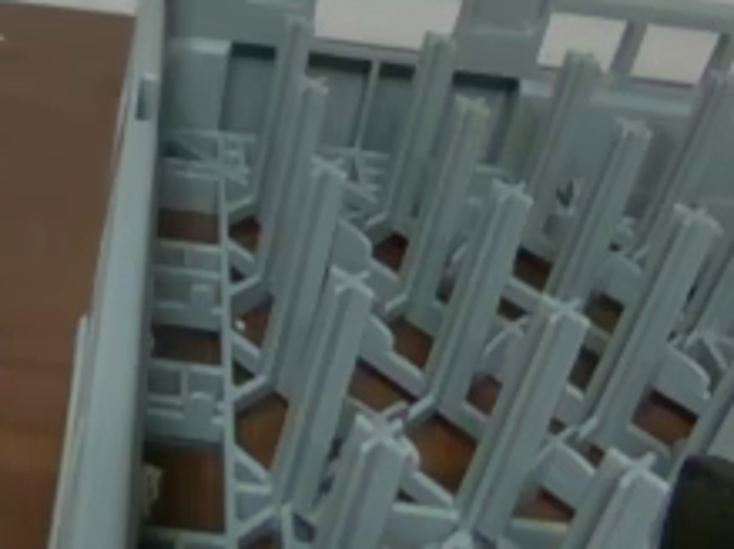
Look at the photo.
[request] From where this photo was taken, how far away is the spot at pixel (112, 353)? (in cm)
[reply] Approximately 21.1cm
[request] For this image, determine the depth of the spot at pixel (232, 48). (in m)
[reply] Approximately 0.441m
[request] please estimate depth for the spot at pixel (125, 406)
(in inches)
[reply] Approximately 7.8in
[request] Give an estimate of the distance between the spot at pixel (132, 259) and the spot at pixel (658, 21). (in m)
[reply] Approximately 0.297m
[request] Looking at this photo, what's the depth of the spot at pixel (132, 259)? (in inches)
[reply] Approximately 9.3in
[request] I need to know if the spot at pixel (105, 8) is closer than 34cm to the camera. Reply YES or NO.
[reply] NO
